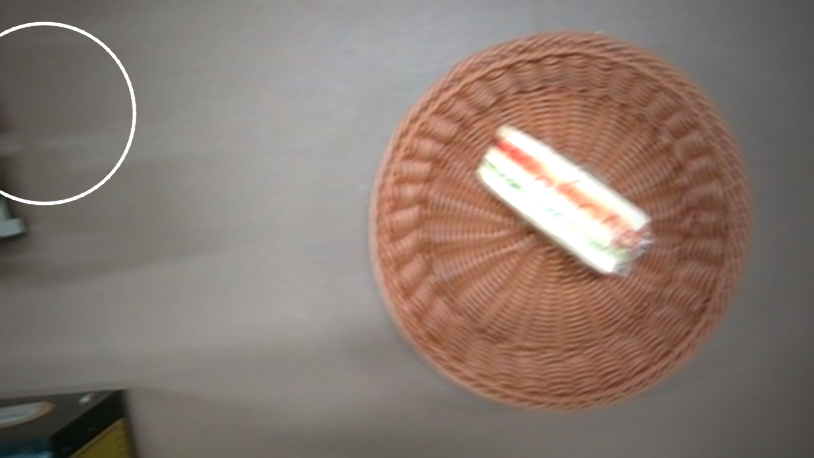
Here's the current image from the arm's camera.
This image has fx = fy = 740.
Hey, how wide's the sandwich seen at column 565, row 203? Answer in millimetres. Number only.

51

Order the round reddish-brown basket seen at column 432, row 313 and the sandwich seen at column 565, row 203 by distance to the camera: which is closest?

sandwich

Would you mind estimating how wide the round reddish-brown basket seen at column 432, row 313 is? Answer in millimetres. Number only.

289

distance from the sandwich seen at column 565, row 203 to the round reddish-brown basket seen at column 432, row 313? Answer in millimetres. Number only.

151

